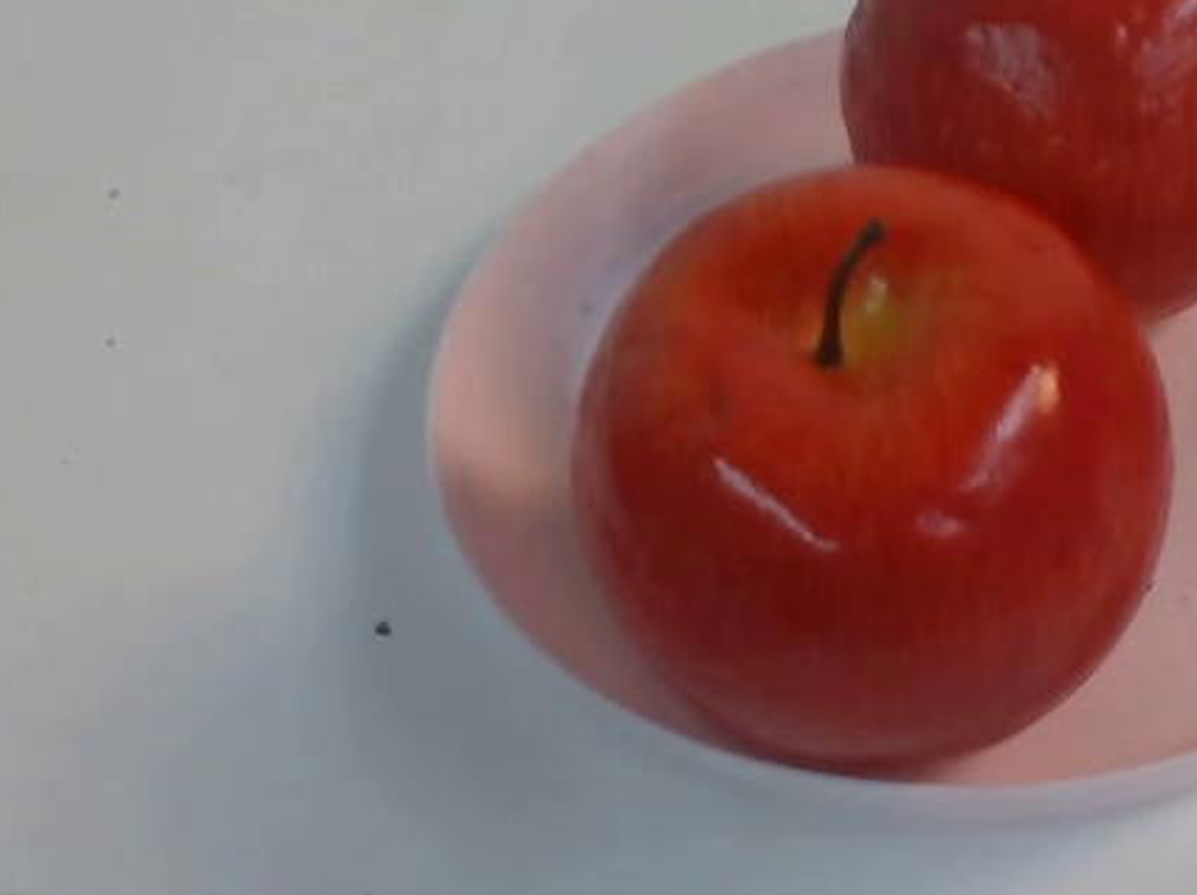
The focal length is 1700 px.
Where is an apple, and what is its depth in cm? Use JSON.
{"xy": [874, 454], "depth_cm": 20.7}
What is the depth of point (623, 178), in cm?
34.2
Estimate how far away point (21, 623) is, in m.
0.294
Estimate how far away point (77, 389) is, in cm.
33.6
